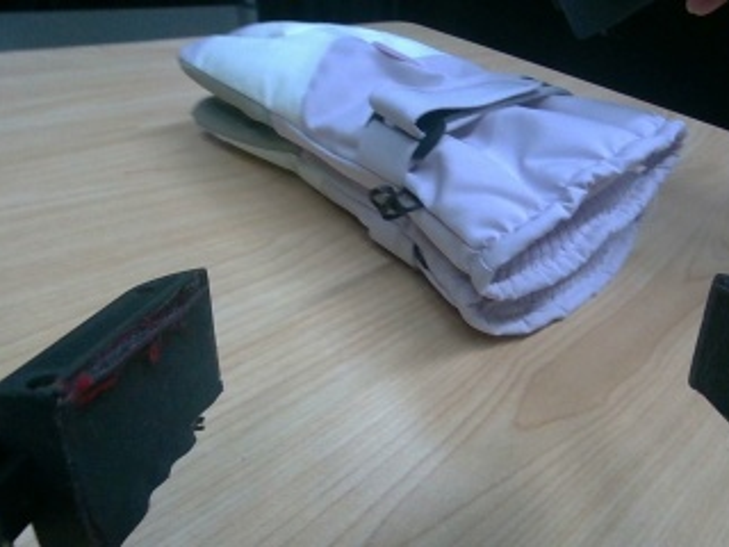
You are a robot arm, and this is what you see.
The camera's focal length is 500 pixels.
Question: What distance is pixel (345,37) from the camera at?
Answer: 0.221 m

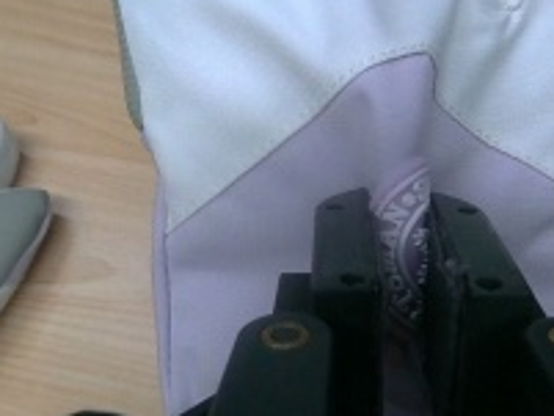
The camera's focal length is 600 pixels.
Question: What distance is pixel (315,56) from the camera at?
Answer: 0.095 m

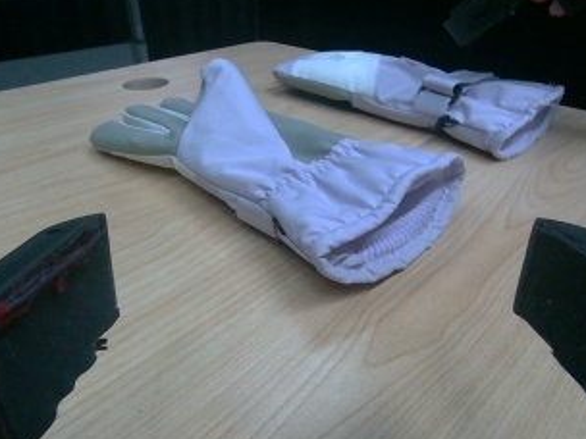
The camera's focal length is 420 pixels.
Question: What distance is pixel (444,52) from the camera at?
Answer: 0.565 m

